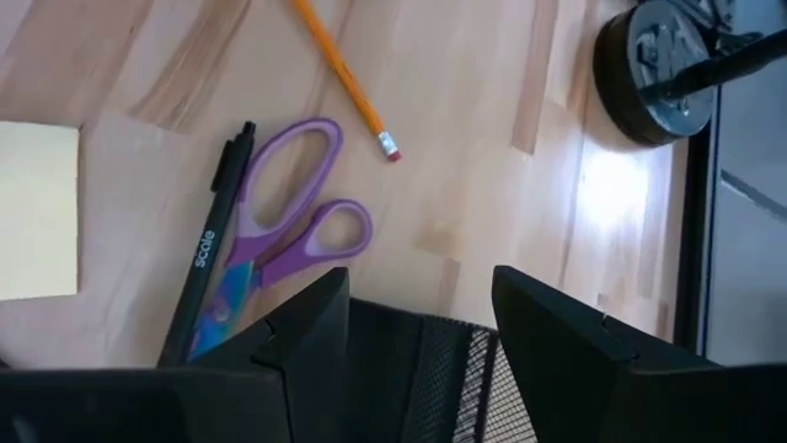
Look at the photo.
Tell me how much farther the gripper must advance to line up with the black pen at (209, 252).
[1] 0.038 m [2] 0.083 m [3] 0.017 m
[2]
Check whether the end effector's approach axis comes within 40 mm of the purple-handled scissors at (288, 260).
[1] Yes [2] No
[2]
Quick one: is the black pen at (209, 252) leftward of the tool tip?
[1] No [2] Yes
[2]
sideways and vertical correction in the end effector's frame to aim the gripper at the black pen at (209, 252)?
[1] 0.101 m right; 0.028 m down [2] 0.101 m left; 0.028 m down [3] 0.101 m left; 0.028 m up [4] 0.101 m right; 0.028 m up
[2]
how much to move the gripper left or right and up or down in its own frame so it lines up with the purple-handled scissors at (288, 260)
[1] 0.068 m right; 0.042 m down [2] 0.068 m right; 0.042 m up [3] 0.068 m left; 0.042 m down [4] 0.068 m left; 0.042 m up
[3]
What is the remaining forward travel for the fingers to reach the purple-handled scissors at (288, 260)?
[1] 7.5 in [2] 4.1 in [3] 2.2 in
[2]
